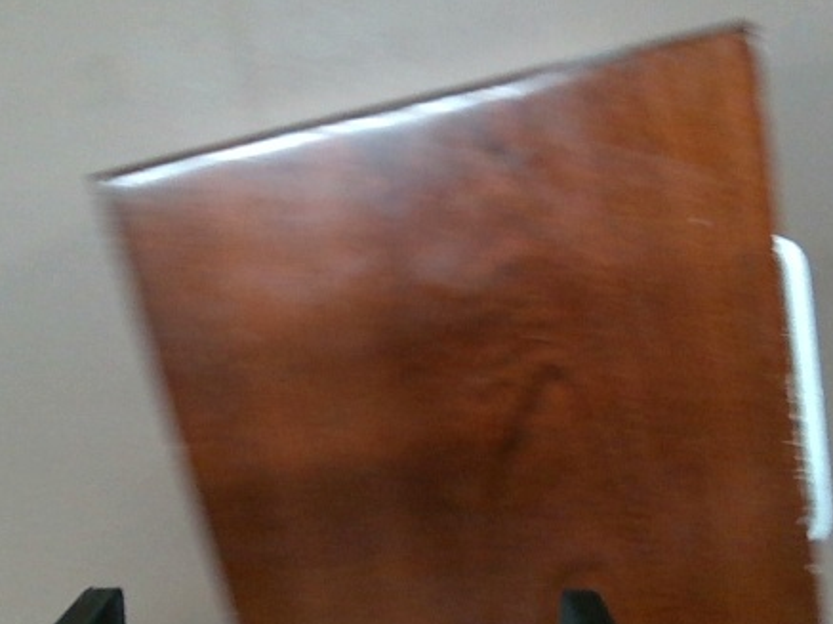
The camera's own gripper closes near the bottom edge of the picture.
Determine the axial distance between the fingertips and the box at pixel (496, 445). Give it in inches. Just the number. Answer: 5.6
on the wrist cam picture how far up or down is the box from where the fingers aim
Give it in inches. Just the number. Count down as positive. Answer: -0.3
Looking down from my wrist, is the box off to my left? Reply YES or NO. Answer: NO
